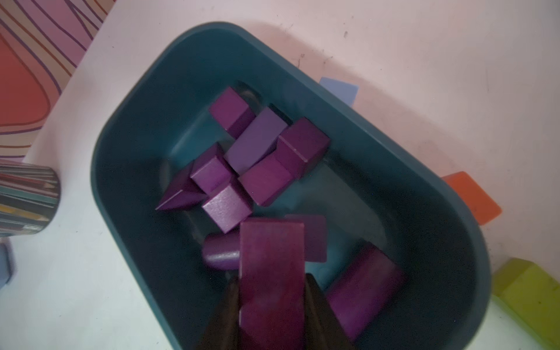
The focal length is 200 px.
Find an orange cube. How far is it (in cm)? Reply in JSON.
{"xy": [485, 209], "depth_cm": 12.1}
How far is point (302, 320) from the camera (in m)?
0.08
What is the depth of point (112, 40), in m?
0.28
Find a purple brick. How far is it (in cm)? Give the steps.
Pixel: (255, 143)
Edge pixels: (233, 169), (279, 117)
Apparent size = sqrt((279 - 233)^2 + (169 - 117)^2) = 69 px
Real size: about 6.1 cm
Depth = focal length * real size / apparent size = 200 * 6.1 / 69 = 17.7 cm
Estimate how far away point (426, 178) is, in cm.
9.9
